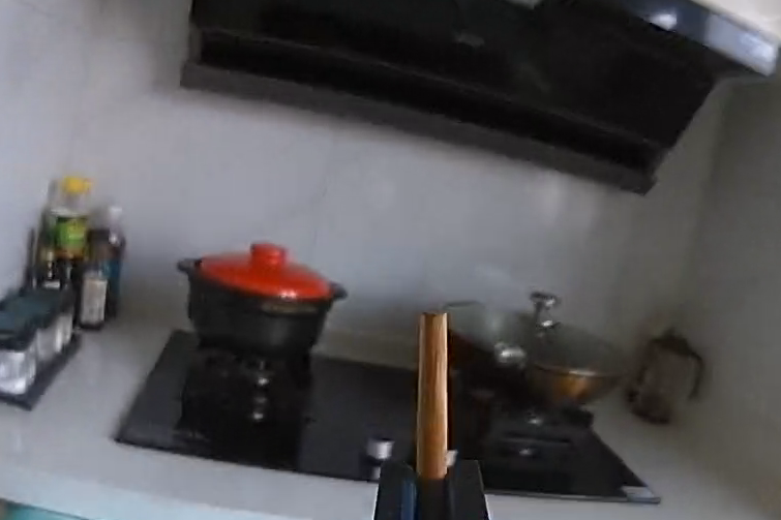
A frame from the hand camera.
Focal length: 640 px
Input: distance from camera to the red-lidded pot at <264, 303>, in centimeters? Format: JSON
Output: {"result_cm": 83.8}
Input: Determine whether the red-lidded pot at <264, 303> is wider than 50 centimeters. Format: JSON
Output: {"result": false}
